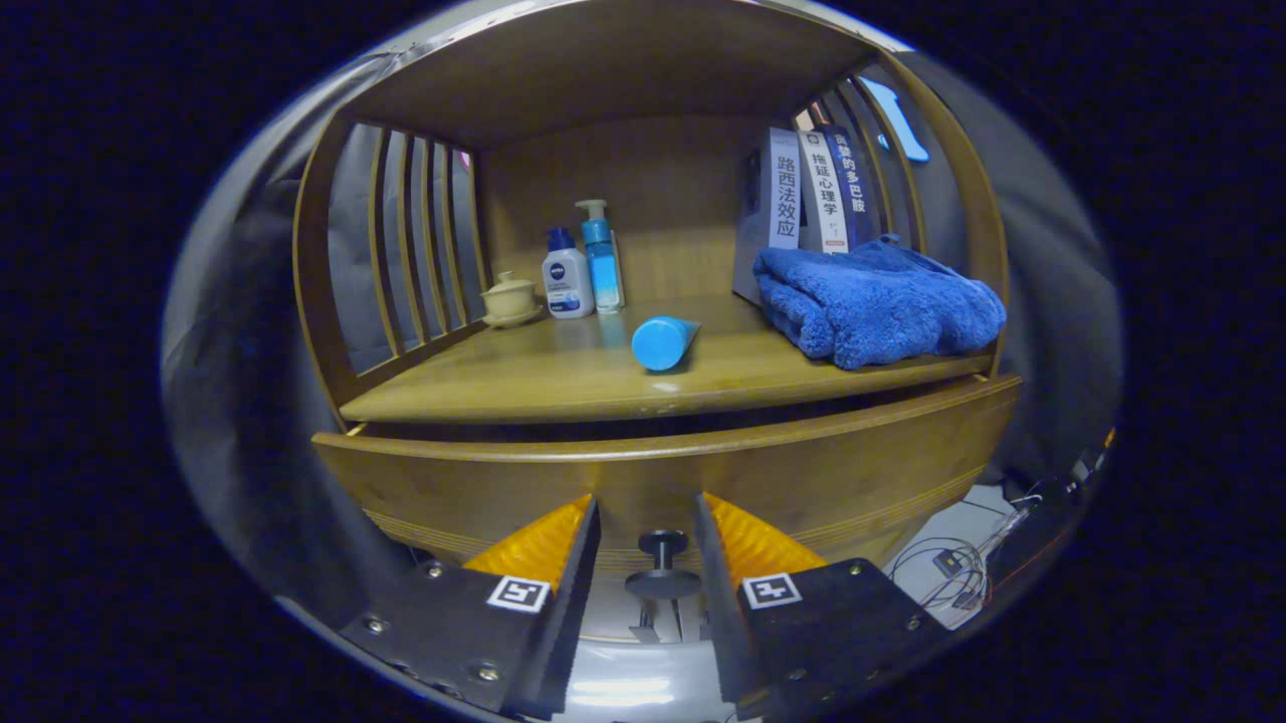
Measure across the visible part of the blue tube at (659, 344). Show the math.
True size ≈ 3.5 cm
Opposite edges: (630, 337), (689, 351)
Size in pixels = √((689 − 630)² + (351 − 337)²) = 61 px
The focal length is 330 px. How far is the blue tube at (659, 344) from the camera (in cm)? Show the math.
Depth = focal length × true size / size in pixels = 330 × 3.5 / 61 = 18.9 cm
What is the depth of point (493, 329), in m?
0.431
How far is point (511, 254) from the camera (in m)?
0.466
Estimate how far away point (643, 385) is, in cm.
18.2
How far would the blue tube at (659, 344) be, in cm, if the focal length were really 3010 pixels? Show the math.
Depth = focal length × true size / size in pixels = 3010 × 3.5 / 61 = 172.7 cm
